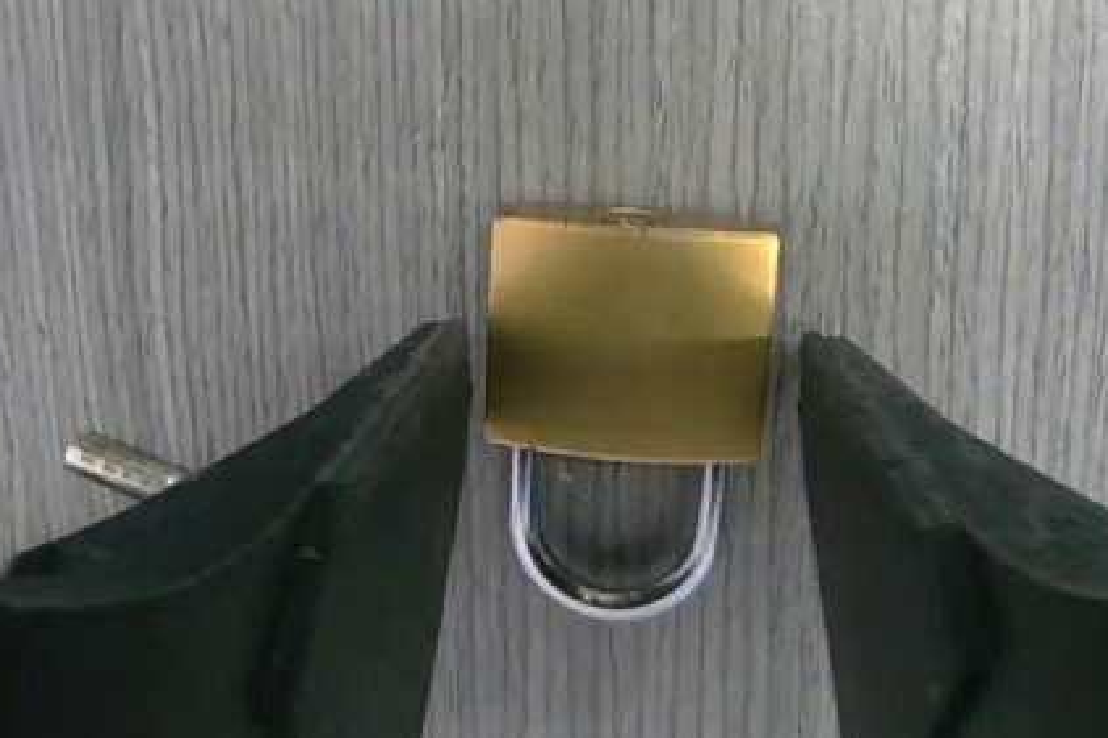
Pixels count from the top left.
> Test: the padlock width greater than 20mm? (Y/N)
Y.
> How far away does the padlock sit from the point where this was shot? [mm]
About 143mm.
